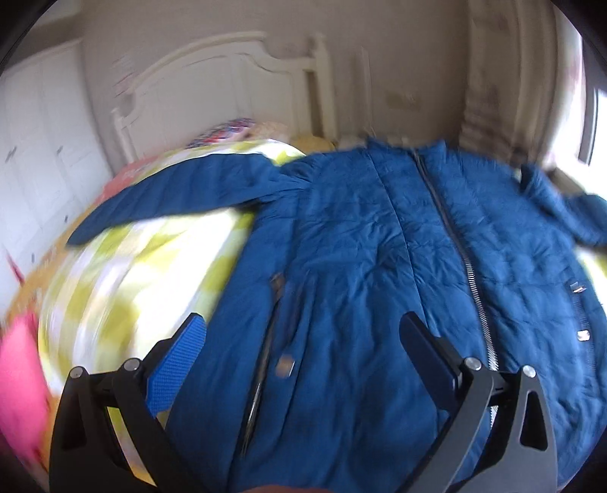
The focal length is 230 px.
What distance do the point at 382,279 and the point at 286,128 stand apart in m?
1.130

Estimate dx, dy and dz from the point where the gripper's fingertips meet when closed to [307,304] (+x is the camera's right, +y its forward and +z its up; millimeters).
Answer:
(5, 106, -20)

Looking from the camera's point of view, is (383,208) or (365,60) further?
(365,60)

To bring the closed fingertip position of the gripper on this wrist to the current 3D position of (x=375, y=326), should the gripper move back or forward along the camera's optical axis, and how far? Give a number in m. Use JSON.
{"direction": "forward", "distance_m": 0.074}

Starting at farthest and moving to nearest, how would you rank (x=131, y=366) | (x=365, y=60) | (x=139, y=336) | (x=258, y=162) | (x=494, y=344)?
1. (x=365, y=60)
2. (x=258, y=162)
3. (x=139, y=336)
4. (x=494, y=344)
5. (x=131, y=366)

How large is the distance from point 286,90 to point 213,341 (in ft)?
3.948

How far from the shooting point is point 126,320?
0.219 metres

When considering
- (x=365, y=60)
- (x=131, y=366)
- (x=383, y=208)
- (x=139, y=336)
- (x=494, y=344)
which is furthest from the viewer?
(x=365, y=60)

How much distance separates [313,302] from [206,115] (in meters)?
1.369

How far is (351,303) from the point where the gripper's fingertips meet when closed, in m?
0.111

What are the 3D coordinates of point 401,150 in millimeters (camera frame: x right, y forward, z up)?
(230, 484, 237)

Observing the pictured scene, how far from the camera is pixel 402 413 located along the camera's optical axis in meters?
0.140

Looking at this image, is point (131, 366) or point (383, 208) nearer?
point (131, 366)

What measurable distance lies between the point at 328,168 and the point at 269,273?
27.8 cm

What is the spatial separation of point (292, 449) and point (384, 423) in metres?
0.075

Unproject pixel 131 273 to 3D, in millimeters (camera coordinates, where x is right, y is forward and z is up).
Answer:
(-235, 260, -31)

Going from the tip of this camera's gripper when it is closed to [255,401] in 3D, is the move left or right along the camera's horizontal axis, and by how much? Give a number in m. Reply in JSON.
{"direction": "left", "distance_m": 0.041}

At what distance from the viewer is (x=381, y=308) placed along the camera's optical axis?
21.7 centimetres

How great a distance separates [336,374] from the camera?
0.182 metres

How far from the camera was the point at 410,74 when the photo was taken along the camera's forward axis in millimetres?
838

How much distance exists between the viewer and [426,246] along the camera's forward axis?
0.872ft

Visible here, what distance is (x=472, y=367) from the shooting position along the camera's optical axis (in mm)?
61

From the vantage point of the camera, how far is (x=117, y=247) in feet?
0.968

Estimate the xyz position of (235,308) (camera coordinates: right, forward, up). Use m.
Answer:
(-0.074, 0.243, -0.062)

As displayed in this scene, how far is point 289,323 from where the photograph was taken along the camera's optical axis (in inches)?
8.87

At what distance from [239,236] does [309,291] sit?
16.1 cm

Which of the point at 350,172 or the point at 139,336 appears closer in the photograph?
the point at 139,336
